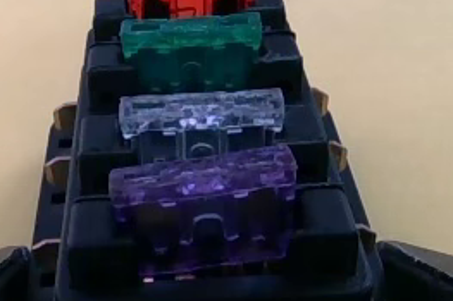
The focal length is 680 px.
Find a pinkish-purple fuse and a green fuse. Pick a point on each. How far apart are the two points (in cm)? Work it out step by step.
Pinkish-purple fuse: pixel (216, 210), depth ≈ 7.5 cm
Green fuse: pixel (190, 52), depth ≈ 10.5 cm
Offset across the image ≈ 2.4 cm
Depth offset = 10.5 − 7.5 = 3.0 cm
Straight-line distance = √(offset across the image² + depth offset²) = √(2.4² + 3.0²) = 3.8 cm
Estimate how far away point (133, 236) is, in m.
0.076
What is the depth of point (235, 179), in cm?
7.7
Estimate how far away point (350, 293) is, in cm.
7.4
